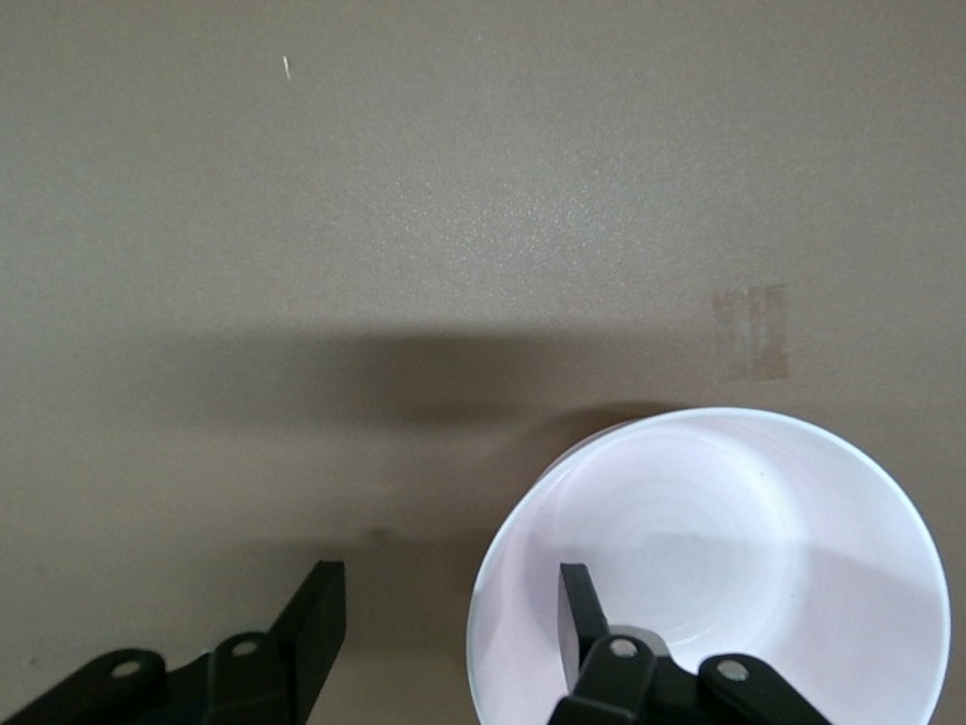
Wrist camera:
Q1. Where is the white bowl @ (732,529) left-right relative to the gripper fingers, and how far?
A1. right by 3.4 in

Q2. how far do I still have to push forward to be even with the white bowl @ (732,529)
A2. 0.7 in

